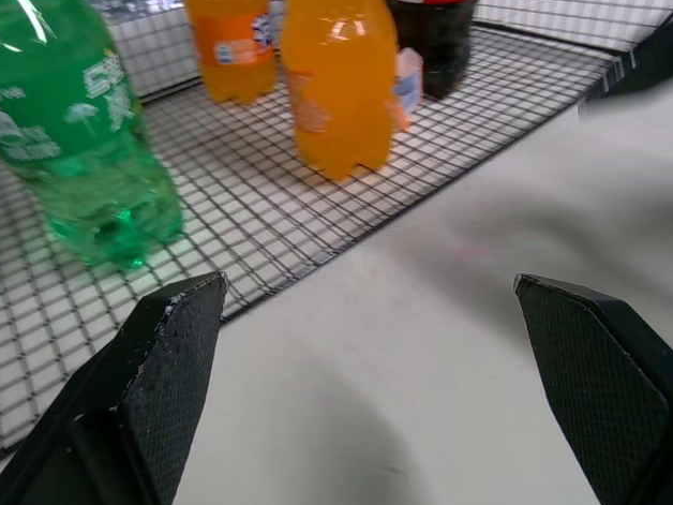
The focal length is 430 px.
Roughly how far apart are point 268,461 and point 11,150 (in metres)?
0.153

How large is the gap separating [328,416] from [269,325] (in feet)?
0.161

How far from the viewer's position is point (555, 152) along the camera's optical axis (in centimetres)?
26.0

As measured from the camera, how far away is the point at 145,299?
0.248ft

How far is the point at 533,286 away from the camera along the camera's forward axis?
0.096 meters

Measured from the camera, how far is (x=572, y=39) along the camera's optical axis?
1.204 feet

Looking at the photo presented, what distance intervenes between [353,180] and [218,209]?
0.268 ft

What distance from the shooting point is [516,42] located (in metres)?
0.390

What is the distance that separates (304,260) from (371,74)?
99mm

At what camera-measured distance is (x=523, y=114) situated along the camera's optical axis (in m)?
0.297

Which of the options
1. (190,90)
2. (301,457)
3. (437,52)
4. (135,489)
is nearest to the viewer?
(135,489)

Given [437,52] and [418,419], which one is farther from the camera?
[437,52]

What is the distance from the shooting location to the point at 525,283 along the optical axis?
0.099 metres

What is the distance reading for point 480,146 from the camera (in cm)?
27.2

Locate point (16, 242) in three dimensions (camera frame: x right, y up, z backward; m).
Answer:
(-0.183, 0.006, -0.239)

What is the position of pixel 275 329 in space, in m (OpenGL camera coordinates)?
(-0.025, -0.032, -0.178)

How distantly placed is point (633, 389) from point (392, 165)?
21.6 centimetres

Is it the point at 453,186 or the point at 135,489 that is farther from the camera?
the point at 453,186

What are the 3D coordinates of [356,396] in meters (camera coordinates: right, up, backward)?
(0.007, -0.052, -0.153)

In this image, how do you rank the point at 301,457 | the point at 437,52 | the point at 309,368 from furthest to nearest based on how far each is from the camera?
the point at 437,52
the point at 309,368
the point at 301,457

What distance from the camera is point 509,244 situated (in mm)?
204

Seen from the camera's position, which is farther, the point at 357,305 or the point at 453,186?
the point at 453,186

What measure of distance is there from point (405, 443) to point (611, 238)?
0.144 metres
